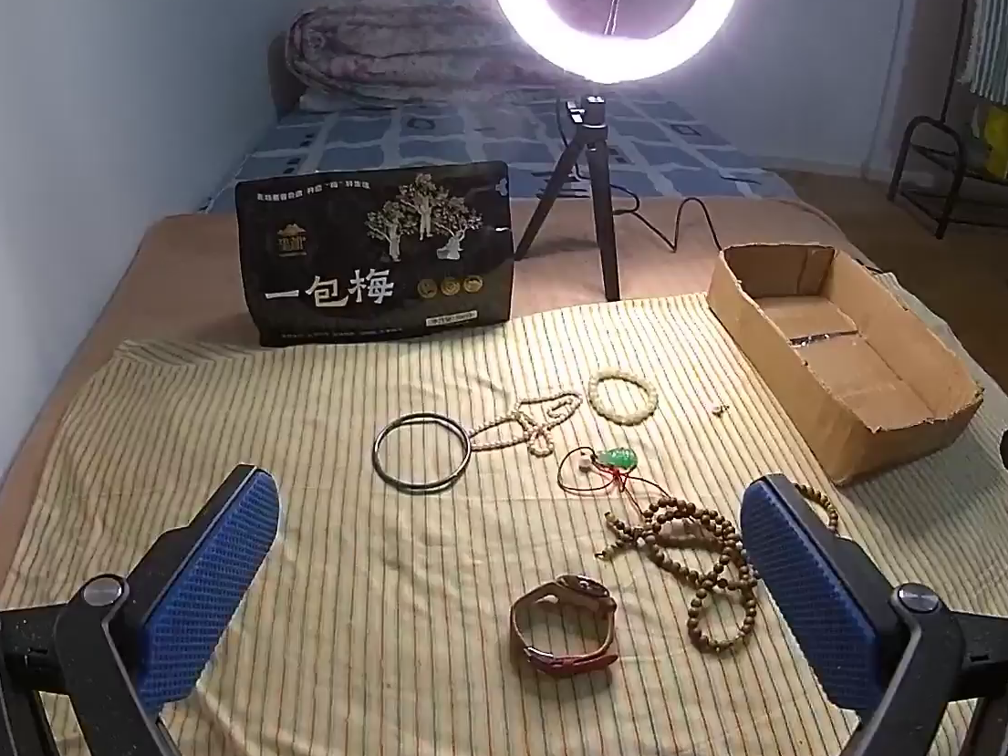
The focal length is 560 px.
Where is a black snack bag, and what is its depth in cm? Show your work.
Pixel: (392, 251)
Endpoints: (241, 264), (513, 243)
Apparent span = sqrt((513 - 241)**2 + (264 - 243)**2) = 273 px
Actual span ~ 23.6 cm
Distance from the camera = focal length * actual span / apparent span = 560 * 23.6 / 273 = 48.4 cm
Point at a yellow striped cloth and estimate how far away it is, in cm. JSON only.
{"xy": [362, 679], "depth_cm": 25.3}
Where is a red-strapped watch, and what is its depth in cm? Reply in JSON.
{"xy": [585, 593], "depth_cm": 28.5}
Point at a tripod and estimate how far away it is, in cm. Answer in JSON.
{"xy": [590, 119], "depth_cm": 51.6}
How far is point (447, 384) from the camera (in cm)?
45.3
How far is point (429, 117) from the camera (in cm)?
113.7
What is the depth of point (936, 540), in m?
0.306
